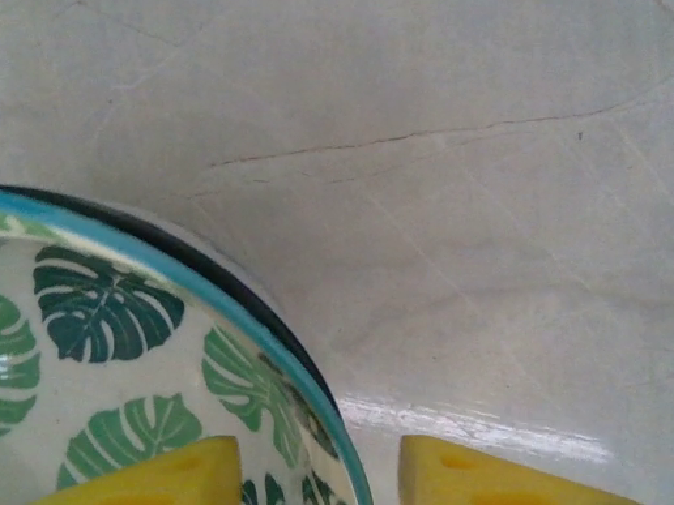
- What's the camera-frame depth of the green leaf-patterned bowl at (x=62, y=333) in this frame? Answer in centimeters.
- It's roughly 11.7 cm from the lens.
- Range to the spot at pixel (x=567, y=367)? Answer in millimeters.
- About 147 mm.
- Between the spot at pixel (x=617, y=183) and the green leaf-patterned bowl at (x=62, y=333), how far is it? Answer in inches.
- It's about 5.5 in.
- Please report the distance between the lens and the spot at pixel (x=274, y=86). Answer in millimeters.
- About 124 mm.
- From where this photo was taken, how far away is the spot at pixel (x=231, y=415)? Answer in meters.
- The camera is 0.122 m from the spot at pixel (x=231, y=415).
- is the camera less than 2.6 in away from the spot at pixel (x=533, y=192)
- No.
